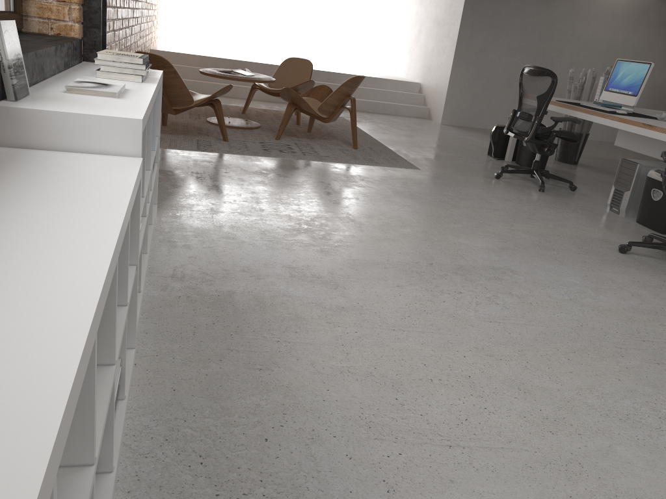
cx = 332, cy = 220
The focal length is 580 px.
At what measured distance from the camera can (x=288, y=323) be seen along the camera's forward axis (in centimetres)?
230

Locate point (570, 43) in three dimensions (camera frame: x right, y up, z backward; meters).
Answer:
(3.75, 2.80, -9.09)

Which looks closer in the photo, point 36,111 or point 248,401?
point 36,111

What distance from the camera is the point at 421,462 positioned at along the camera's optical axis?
5.38 feet

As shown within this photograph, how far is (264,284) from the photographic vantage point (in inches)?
103

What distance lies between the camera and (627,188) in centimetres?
475

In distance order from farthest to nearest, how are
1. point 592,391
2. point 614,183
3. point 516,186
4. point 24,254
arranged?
1. point 516,186
2. point 614,183
3. point 592,391
4. point 24,254

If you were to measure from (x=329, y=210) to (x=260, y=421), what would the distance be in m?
2.24

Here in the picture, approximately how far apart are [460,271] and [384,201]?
1257mm

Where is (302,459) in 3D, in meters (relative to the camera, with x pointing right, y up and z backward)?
(-0.08, -0.66, -1.59)

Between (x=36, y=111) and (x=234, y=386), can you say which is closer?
(x=36, y=111)

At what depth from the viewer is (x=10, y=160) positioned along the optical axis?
1.52m

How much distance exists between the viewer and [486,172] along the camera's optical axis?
5806 mm

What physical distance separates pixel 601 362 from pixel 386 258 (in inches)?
46.7

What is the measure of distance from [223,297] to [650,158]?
8058 millimetres

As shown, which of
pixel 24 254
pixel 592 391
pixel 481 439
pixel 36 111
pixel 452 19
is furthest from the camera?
pixel 452 19

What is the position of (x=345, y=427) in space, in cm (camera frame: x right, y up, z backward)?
(4, -63, -174)

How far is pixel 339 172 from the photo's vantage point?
4924mm

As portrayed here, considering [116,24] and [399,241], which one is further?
[116,24]

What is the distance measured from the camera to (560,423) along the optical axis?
1.91 m

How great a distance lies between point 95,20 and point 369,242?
1890 mm

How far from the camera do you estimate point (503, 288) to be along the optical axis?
2.96 meters

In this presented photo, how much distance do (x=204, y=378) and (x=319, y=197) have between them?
2.35m
